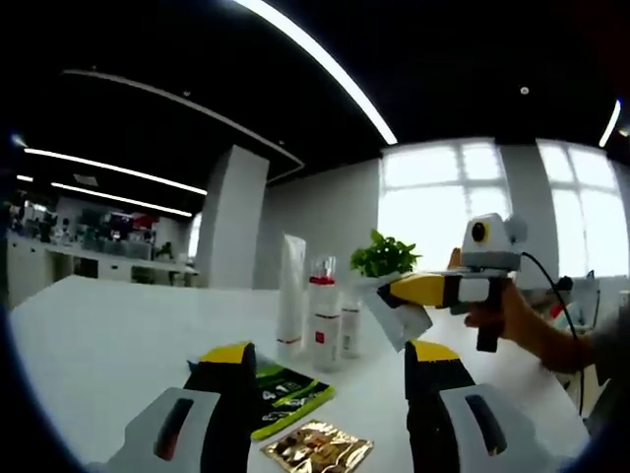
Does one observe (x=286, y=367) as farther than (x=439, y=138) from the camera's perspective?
No

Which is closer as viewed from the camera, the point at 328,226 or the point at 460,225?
the point at 460,225

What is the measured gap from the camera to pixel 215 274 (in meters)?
2.361

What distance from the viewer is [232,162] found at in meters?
2.536

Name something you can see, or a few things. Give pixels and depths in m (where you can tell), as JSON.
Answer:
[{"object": "white table", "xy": [108, 325]}, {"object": "gold sachet", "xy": [317, 448]}, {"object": "small white sachet", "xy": [402, 321], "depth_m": 0.156}, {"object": "red collar", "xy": [322, 281]}, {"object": "potted plant", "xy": [384, 256], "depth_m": 1.004}, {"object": "smaller bottle", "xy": [351, 325], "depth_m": 0.315}]

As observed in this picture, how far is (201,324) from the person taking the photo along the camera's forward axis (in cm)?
36.4

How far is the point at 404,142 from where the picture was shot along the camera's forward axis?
2.516 m

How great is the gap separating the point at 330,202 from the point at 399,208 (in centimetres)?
103.6

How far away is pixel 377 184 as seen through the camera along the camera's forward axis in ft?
8.726

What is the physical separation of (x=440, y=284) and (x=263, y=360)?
249 millimetres

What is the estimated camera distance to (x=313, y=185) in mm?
3267

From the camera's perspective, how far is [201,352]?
24.3cm

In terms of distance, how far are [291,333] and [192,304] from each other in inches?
16.94

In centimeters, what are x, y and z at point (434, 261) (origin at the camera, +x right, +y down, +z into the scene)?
(123.9, 14.7, 214.3)

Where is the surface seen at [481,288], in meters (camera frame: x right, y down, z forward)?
(0.144, 0.036, 0.150)

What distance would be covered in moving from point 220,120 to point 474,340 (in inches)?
116.62

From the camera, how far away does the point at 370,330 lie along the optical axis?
490 millimetres
